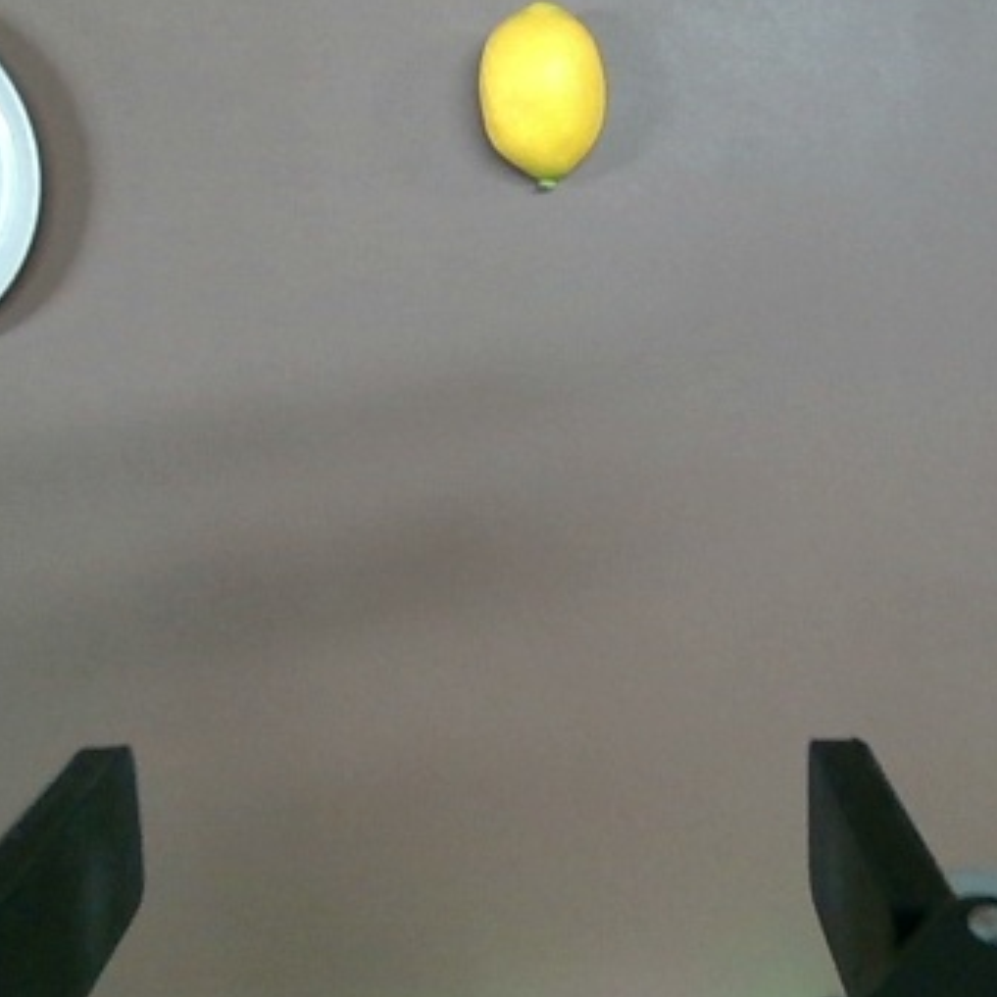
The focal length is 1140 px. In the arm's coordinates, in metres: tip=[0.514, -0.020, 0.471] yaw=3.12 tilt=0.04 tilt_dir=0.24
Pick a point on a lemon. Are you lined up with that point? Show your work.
Lemon: at (539, 66)
Where the gripper would land: (558, 342)
Gap right in the picture ~ -0.007 m
Gap up in the picture ~ 0.143 m
Picture right, in the arm's axes = (cos(yaw), sin(yaw)) = (cos(3.12), sin(3.12)) = (-1.000, 0.022)
Picture up, in the arm's axes = (-sin(yaw), cos(yaw)) = (-0.022, -1.000)
Move = gap right * picture right + gap up * picture up = -0.007 * (-1.000, 0.022) + 0.143 * (-0.022, -1.000) = (0.004, -0.143) m
New position = tip + move = (0.514, -0.020) + (0.004, -0.143) = (0.518, -0.163) m
Distance to move = sqrt(0.004**2 + (-0.143)**2) = 0.143 m
Lined up (within 0.02 m)? 0.143 >= 0.02, so no
